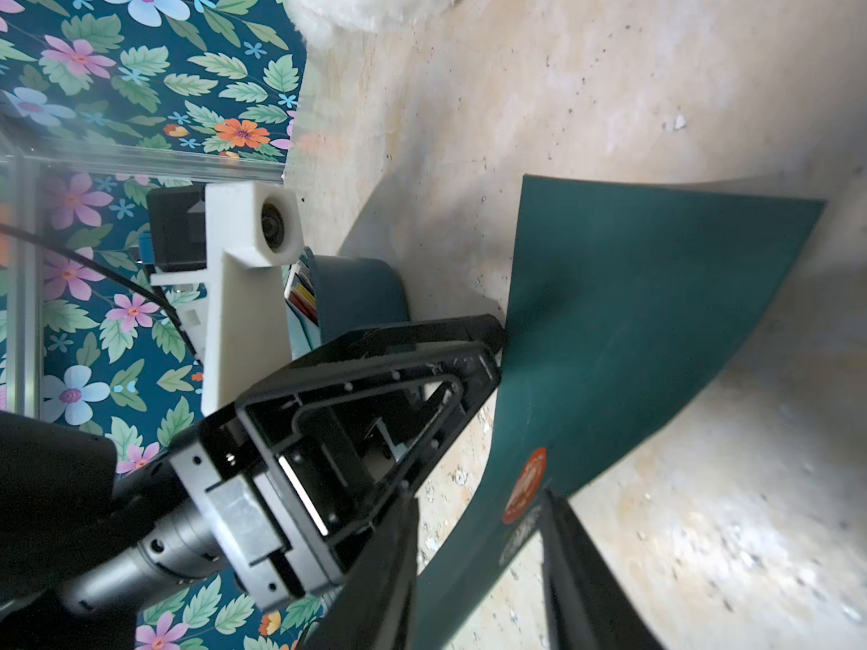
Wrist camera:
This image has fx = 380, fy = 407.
**Question:** Sweeping your eyes across this photo in one direction, from which side, right or left, should you start so that the green envelope at <649, 271> is seen before the white plush at <350, 0>?
**Answer:** right

**Question:** After a horizontal flip of the image, would the white plush at <350, 0> sit on the left side of the green envelope at <649, 271>?
**Answer:** no

